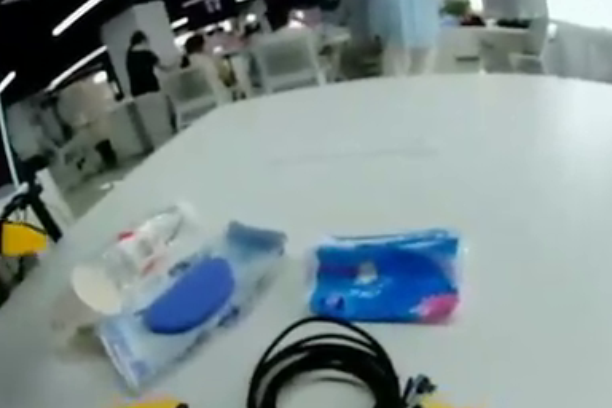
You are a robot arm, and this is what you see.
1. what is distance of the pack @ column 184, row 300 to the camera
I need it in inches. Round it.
13 in
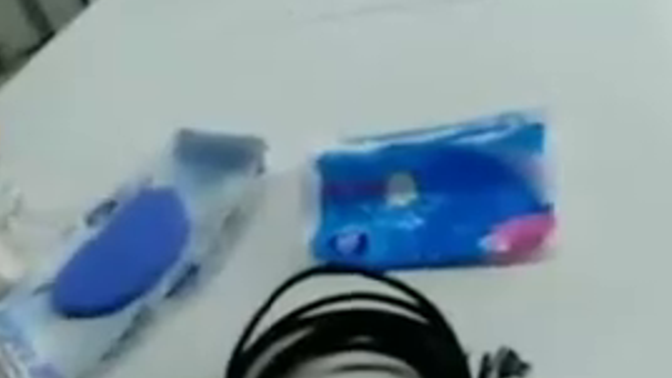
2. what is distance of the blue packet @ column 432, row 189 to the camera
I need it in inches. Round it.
11 in
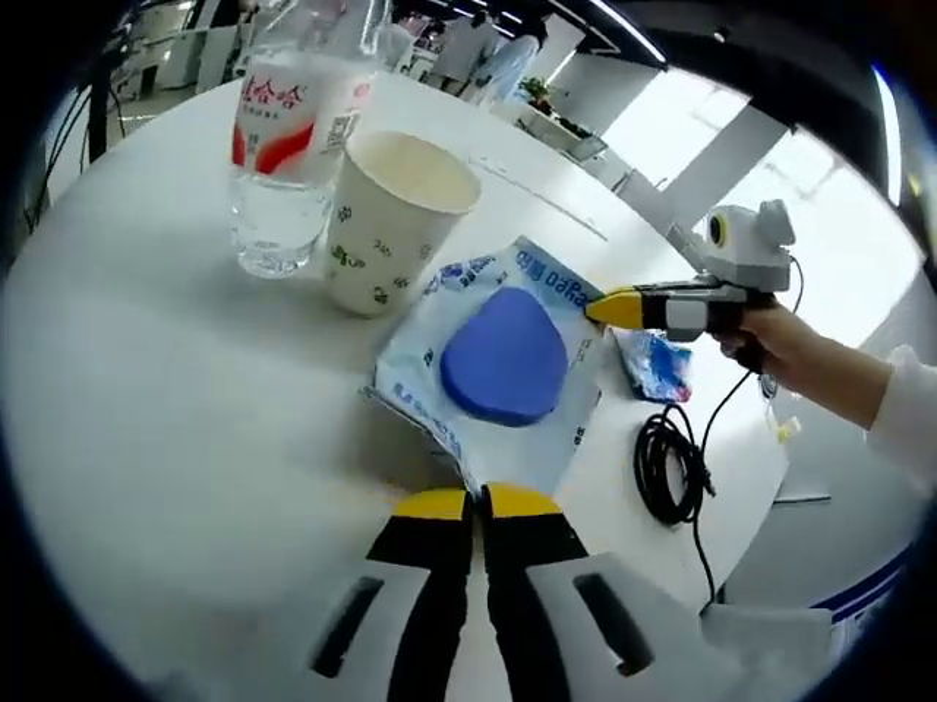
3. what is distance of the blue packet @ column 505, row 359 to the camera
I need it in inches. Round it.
7 in
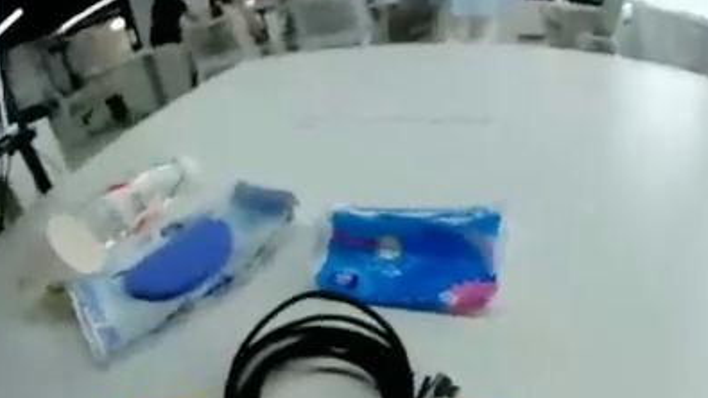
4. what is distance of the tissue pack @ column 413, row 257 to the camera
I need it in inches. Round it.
11 in
